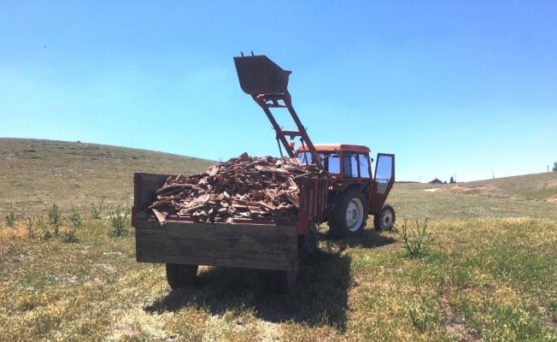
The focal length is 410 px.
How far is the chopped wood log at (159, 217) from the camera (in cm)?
581.6
